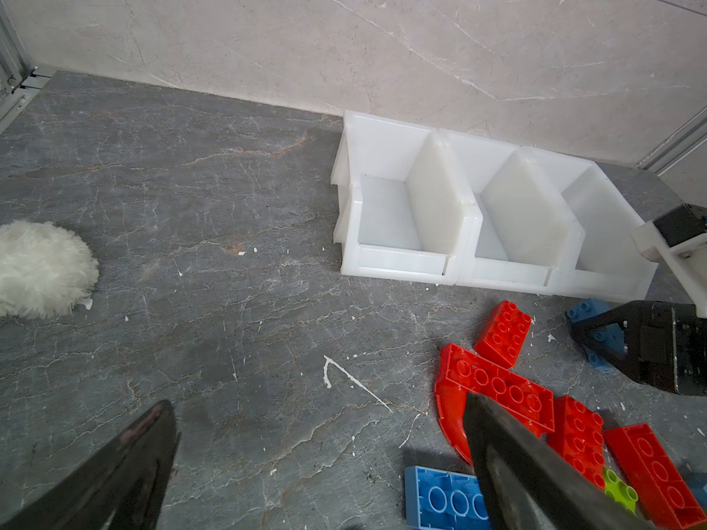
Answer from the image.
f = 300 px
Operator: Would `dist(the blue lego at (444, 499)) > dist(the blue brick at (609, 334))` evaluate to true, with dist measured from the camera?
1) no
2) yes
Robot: 1
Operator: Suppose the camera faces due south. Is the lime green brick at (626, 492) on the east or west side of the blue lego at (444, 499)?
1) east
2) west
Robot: 2
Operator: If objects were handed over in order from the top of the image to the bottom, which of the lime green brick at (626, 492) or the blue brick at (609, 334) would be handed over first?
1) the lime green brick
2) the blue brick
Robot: 2
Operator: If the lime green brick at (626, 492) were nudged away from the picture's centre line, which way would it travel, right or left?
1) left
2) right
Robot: 2
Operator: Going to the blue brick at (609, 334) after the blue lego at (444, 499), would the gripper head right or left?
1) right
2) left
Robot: 1
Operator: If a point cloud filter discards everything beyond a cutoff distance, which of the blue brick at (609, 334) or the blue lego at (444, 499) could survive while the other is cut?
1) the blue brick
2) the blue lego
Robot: 2
